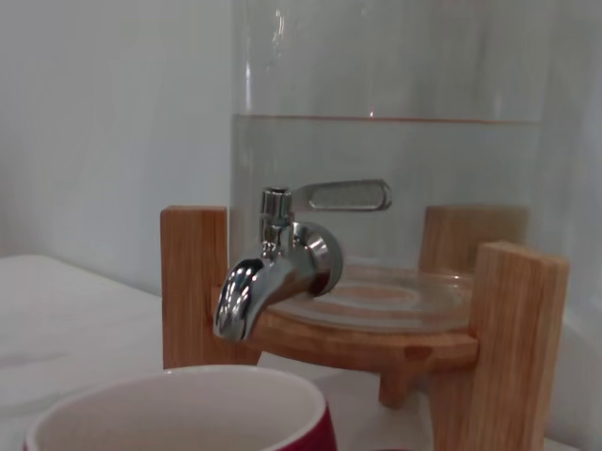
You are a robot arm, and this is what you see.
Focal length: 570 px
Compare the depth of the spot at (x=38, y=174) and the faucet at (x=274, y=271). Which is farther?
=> the spot at (x=38, y=174)
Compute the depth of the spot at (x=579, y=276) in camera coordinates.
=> ~33.8 centimeters
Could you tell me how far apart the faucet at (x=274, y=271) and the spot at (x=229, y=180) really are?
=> ~31.8 centimeters
